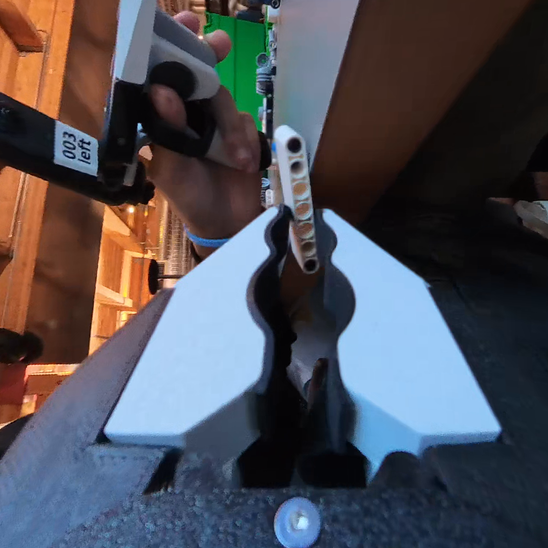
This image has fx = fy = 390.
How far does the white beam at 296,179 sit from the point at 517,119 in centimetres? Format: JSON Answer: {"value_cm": 17.2}
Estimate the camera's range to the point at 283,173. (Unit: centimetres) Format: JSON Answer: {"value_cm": 13.7}
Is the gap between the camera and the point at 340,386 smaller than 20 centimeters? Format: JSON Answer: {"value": true}
